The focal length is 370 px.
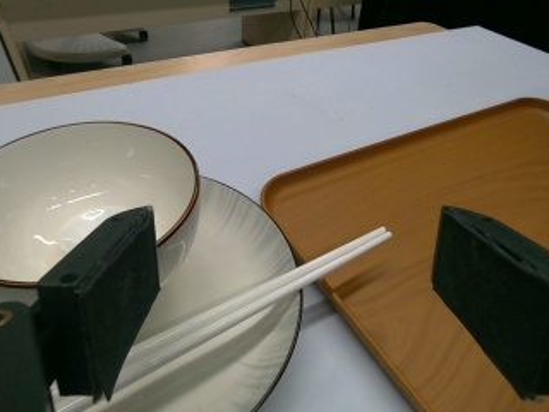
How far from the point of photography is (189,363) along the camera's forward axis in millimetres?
181

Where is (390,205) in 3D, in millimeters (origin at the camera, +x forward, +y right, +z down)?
(286, 87, -1)

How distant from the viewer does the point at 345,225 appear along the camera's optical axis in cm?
26.6

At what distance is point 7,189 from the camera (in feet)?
0.600

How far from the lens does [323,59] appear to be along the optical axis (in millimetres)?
493

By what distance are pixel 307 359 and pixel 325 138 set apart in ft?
0.705

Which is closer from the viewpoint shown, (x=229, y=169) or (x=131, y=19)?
(x=229, y=169)

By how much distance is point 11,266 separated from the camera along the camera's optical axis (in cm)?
17.3

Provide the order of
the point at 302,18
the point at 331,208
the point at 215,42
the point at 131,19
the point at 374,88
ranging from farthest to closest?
the point at 215,42
the point at 302,18
the point at 131,19
the point at 374,88
the point at 331,208

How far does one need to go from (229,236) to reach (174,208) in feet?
0.149

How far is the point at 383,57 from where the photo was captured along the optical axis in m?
0.516

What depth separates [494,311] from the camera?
0.080m

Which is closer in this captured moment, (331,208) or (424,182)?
(331,208)

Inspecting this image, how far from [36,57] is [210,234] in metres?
1.780

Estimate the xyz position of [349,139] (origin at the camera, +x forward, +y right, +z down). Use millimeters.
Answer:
(353, 69, -62)

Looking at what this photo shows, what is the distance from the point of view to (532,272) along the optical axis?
70 millimetres

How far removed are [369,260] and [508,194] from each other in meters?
0.150
